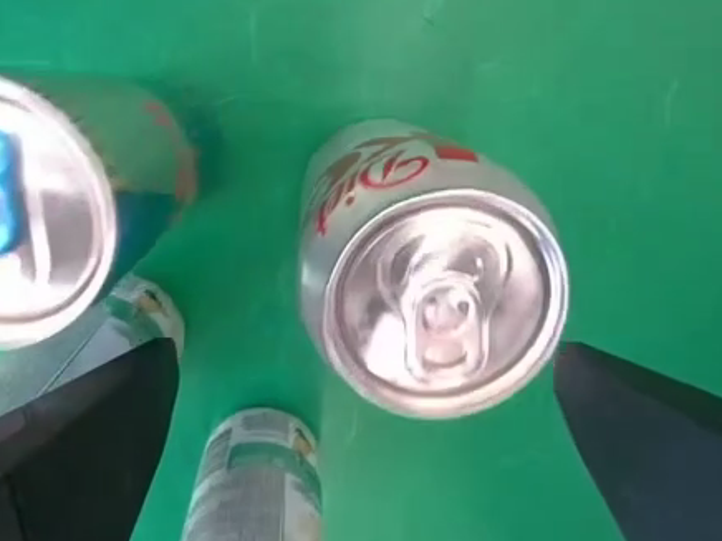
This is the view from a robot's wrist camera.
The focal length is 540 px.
Q1. With the camera looking straight north, which compass direction, west or east, leads from the white can at x=254, y=520 toward the blue Red Bull can at x=7, y=184?
A1. west

Q2. Would moving the gripper rightward in the image take it from the white can at x=254, y=520 toward the blue Red Bull can at x=7, y=184?
A2. no

Q3. Of the white can at x=254, y=520 and the blue Red Bull can at x=7, y=184, is the blue Red Bull can at x=7, y=184 the one that isn't nearer the camera?
A3. no

Q4. Taking the top-left corner as the origin, which would have the minimum y pixel coordinate, the silver Diet Coke can at x=434, y=275 or the white can at x=254, y=520?
A4. the silver Diet Coke can

Q5. Sorting by position in the frame with the lowest in the image listed first, which of the white can at x=254, y=520 or the blue Red Bull can at x=7, y=184 comes first?
A5. the white can

